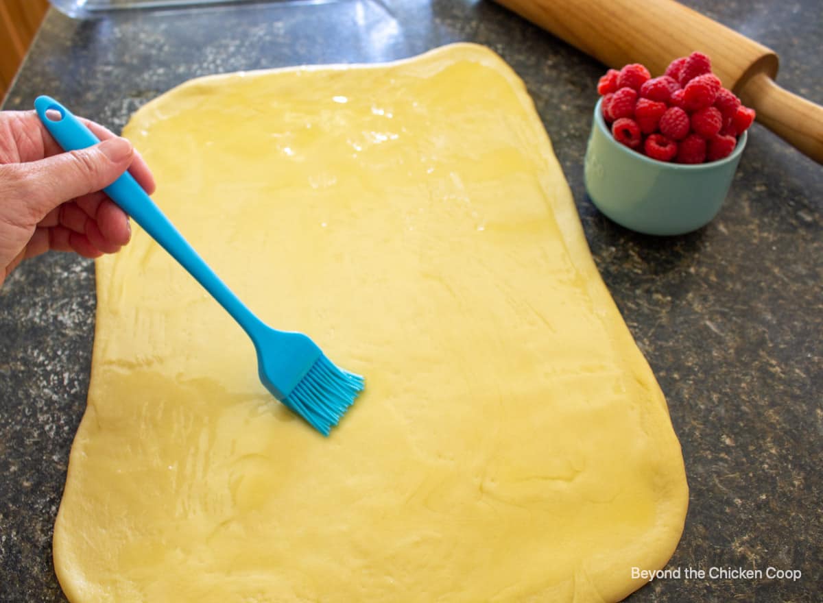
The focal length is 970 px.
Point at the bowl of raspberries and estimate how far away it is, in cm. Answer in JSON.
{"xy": [664, 146], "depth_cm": 49.0}
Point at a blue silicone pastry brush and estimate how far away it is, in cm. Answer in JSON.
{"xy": [271, 345], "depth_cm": 45.3}
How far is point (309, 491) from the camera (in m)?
0.43
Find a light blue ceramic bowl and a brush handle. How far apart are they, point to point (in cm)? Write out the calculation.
Light blue ceramic bowl: pixel (654, 185), depth ≈ 50.2 cm
Brush handle: pixel (145, 213), depth ≈ 44.0 cm
Gap in the image plane ≈ 24.7 cm
Depth gap = 50.2 - 44.0 = 6.2 cm
Straight-line distance = √(gap in the image plane² + depth gap²) = √(24.7² + 6.2²) = 25.5 cm
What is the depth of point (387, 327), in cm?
48.5
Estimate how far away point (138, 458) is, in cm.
44.6
